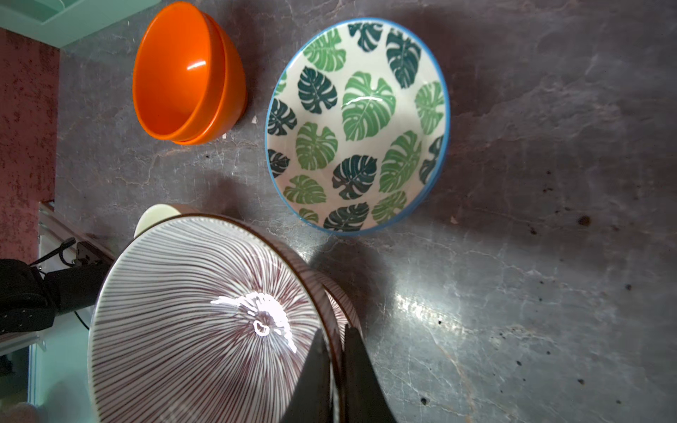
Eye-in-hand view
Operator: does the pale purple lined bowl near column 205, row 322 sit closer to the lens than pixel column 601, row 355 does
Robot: Yes.
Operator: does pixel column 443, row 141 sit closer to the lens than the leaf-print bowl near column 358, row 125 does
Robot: Yes.
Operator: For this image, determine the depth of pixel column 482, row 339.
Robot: Approximately 18.0cm.
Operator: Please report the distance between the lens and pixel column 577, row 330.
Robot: Approximately 15.6cm.
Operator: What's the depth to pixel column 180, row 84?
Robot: Approximately 25.2cm.
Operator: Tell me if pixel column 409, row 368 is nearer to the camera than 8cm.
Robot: No.
